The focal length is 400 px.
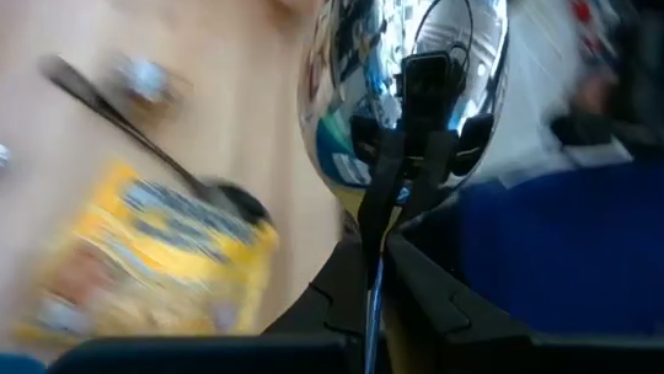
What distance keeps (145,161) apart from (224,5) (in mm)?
207

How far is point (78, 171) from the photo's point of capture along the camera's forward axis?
0.283 m

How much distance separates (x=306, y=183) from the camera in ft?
1.406

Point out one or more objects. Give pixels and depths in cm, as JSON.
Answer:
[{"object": "shiny metal spoon", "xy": [405, 73], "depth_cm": 8.0}]

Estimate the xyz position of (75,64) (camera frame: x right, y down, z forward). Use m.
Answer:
(-0.196, -0.094, 0.303)

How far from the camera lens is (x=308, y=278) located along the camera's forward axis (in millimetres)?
391

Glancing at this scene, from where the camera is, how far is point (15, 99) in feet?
0.886

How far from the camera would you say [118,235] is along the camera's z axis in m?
0.251

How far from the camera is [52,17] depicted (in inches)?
11.86

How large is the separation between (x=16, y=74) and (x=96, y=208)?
0.391 feet

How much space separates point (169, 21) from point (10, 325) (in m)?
0.275

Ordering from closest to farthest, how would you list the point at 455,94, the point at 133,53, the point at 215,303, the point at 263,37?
1. the point at 455,94
2. the point at 215,303
3. the point at 133,53
4. the point at 263,37

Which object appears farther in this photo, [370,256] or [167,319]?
[167,319]

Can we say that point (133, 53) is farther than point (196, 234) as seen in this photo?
Yes

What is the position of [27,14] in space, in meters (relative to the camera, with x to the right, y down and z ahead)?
(-0.224, -0.127, 0.291)

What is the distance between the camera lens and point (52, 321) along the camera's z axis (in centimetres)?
22.5

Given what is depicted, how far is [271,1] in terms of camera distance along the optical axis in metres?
0.476

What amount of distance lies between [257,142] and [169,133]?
0.089 meters
